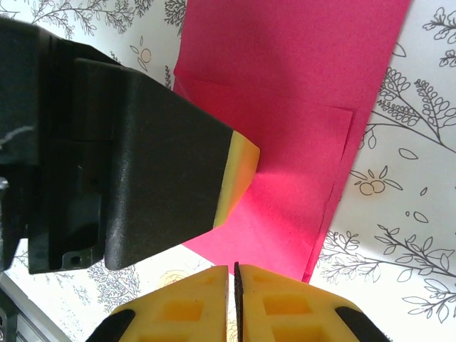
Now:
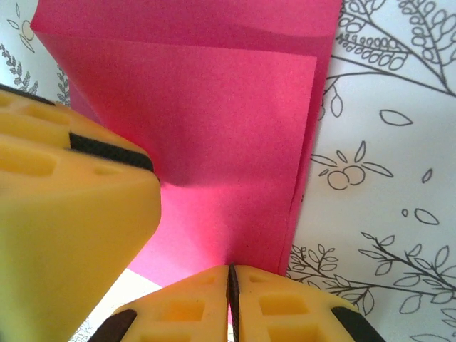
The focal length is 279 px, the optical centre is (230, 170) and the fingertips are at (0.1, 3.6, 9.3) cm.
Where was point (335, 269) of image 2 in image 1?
[357, 249]
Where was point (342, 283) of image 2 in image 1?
[360, 259]
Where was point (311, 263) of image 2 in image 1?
[340, 244]
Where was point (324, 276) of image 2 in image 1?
[348, 254]
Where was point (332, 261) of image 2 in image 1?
[355, 243]
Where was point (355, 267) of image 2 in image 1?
[370, 248]
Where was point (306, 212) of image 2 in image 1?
[342, 208]
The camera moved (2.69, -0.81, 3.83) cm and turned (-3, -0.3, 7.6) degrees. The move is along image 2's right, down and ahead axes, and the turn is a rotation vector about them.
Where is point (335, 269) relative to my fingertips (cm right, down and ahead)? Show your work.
Same point in image 1: (357, 249)
Lens distortion: small
With the camera's turn undone = (357, 249) rotated by (3, 0.3, -7.6) degrees = (366, 216)
Parallax in y = 216 - 269 = -53 px
Pixels from centre = 216 - 170 = 46 px
Depth = (focal length * move down - pixels from centre * move ahead) / parallax = (279 * (-0.81) - 46 * 3.83) / (-53) = (-225.99 - 176.18) / (-53) = -402.17 / (-53) = 7.6 cm
Right of the camera = (x - centre x) * depth / focal length = (335 - 230) * 7.6 / 279 = 2.9 cm
Down from the camera = (y - centre y) * depth / focal length = (269 - 170) * 7.6 / 279 = 2.7 cm
From the fingertips = (right, down, depth) - fingertips = (2.9, 2.7, 7.6) - (0.1, 3.6, 9.3) = (2.8, -0.9, -1.7) cm
Between the fingers? maybe
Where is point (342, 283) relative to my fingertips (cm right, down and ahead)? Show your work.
Same point in image 1: (360, 259)
Lens distortion: small
With the camera's turn undone = (360, 259) rotated by (3, 0.3, -7.6) degrees = (370, 226)
Parallax in y = 226 - 283 = -57 px
Pixels from centre = 226 - 170 = 56 px
Depth = (focal length * move down - pixels from centre * move ahead) / parallax = (279 * (-0.81) - 56 * 3.83) / (-57) = (-225.99 - 214.48) / (-57) = -440.47 / (-57) = 7.7 cm
Right of the camera = (x - centre x) * depth / focal length = (342 - 230) * 7.7 / 279 = 3.1 cm
Down from the camera = (y - centre y) * depth / focal length = (283 - 170) * 7.7 / 279 = 3.1 cm
From the fingertips = (right, down, depth) - fingertips = (3.1, 3.1, 7.7) - (0.1, 3.6, 9.3) = (3.0, -0.5, -1.6) cm
Between the fingers? maybe
